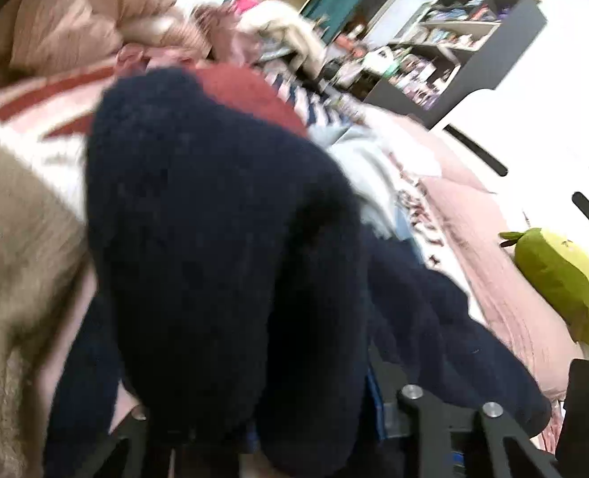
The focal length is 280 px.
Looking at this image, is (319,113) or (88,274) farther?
(319,113)

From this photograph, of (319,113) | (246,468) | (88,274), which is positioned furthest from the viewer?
(319,113)

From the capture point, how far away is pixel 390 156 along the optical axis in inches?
33.08

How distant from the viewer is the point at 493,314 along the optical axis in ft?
1.15

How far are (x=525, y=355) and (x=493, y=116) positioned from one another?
1.18 meters

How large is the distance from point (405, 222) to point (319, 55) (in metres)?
1.56

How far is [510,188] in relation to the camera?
77.0cm

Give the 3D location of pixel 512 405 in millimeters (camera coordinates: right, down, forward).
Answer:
(177, 131, 137)

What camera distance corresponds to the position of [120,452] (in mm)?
45

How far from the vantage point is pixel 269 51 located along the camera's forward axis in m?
1.36

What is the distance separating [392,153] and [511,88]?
41.25 inches

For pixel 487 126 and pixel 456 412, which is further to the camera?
pixel 487 126

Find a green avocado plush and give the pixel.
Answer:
(572, 286)

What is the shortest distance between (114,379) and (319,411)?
100 mm

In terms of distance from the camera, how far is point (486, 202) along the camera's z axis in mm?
632

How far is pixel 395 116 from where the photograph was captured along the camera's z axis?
1.15 meters

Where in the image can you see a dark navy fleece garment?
(228,246)

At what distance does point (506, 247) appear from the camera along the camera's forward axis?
493mm

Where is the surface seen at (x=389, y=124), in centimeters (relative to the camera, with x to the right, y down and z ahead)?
(37.2, -47.4, 98.8)

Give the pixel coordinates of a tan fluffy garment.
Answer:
(1, 259)
